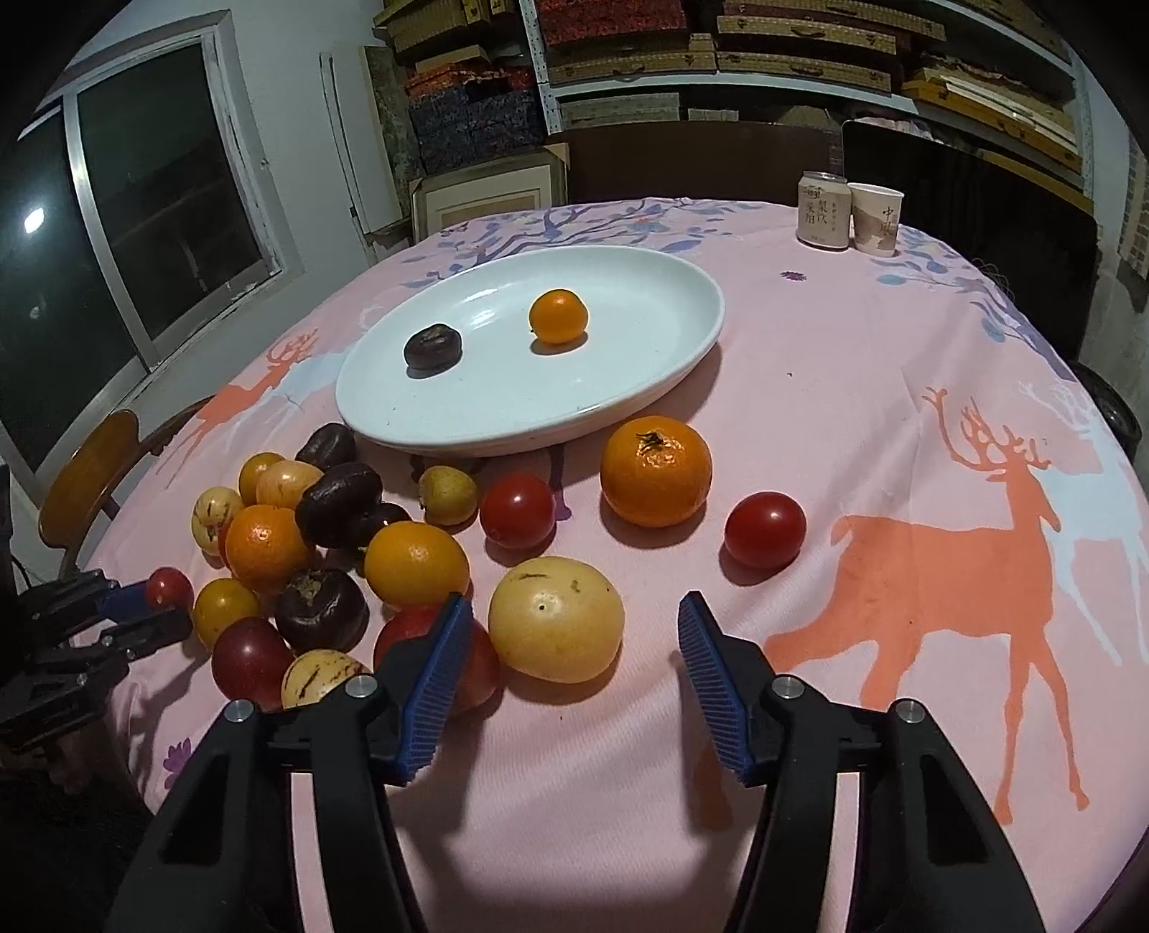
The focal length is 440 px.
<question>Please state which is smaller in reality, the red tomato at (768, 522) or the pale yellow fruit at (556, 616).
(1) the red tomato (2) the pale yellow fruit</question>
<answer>1</answer>
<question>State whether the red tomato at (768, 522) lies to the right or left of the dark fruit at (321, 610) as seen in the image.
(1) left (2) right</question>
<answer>2</answer>
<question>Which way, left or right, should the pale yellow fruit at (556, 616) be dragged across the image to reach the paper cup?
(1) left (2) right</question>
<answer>2</answer>
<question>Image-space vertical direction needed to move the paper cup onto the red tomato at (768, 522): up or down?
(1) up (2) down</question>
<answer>2</answer>
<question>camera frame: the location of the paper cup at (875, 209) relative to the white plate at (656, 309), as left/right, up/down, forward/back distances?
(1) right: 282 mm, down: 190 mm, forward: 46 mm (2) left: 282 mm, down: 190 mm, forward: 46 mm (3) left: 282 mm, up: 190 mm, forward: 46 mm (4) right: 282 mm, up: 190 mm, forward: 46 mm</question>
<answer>4</answer>
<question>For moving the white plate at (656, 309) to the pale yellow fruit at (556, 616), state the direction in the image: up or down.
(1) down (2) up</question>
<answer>1</answer>
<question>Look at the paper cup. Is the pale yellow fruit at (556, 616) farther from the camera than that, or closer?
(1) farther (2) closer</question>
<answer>2</answer>
